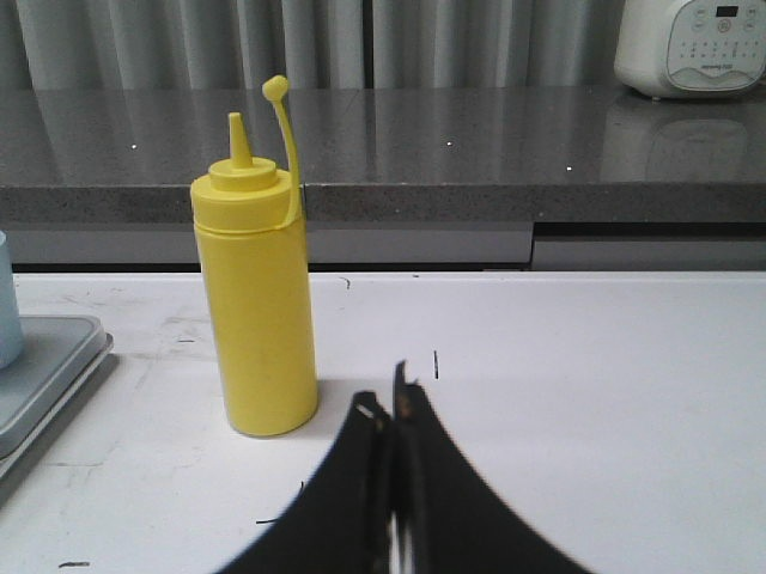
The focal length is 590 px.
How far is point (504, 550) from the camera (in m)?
0.064
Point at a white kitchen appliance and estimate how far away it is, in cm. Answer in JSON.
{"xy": [682, 48], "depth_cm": 84.0}
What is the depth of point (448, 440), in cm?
9.1
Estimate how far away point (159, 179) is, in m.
0.584
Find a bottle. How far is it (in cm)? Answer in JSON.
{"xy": [245, 202], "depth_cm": 31.5}
